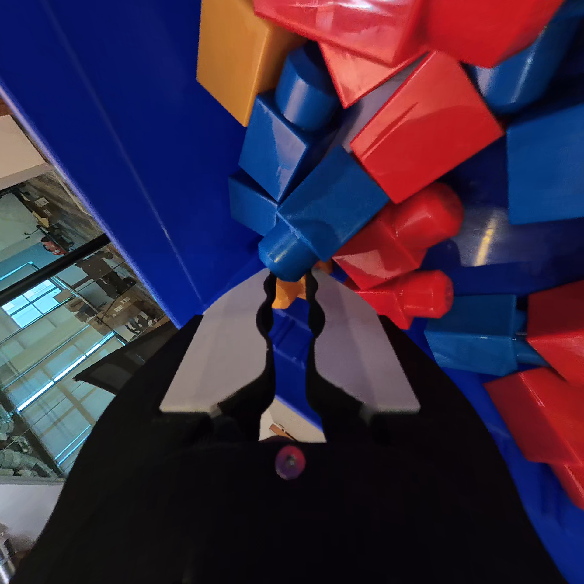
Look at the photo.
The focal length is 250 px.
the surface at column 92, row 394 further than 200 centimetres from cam Yes.
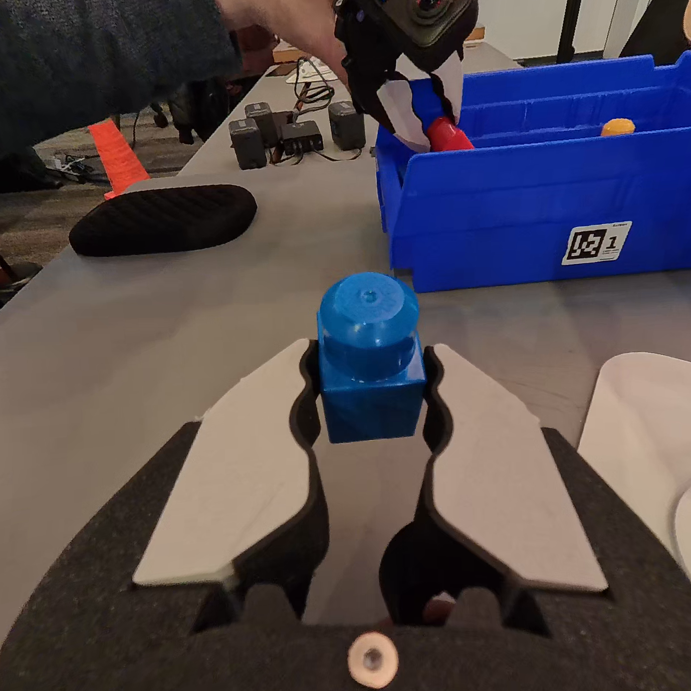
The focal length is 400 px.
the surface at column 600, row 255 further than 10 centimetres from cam Yes.
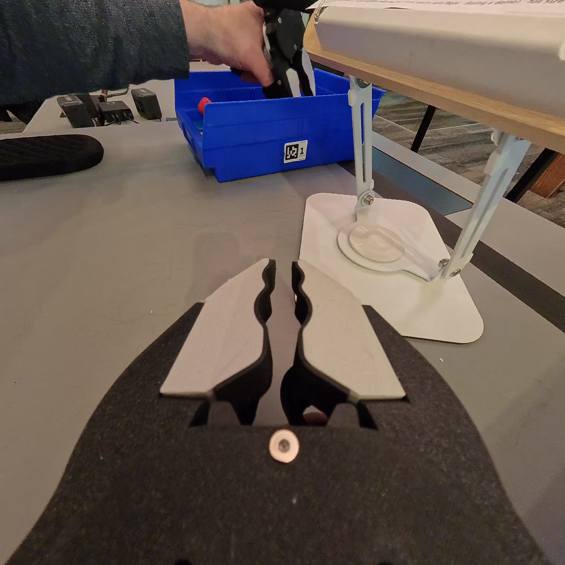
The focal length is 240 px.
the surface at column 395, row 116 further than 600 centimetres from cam No.
